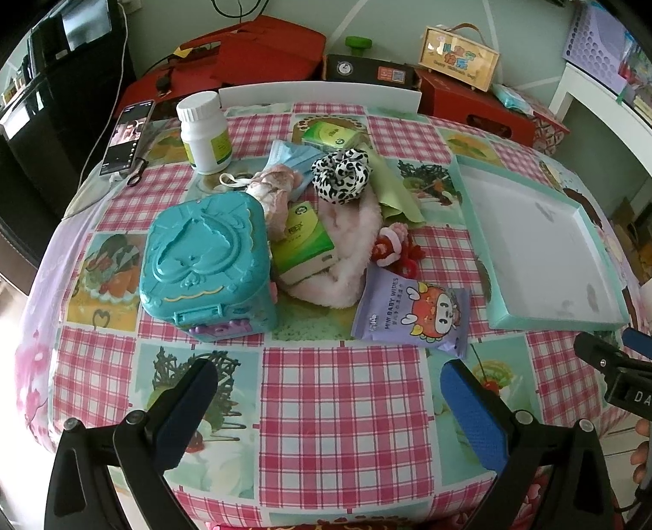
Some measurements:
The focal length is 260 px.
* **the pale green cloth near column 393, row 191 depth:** 8.7 inches
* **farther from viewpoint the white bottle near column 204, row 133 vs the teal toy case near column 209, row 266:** The white bottle
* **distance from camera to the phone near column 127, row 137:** 12.2 inches
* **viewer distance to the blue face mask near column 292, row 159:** 10.9 inches
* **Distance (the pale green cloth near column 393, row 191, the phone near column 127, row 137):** 16.9 inches
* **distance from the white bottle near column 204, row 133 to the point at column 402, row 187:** 8.7 inches
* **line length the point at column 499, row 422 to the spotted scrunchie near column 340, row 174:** 7.9 inches
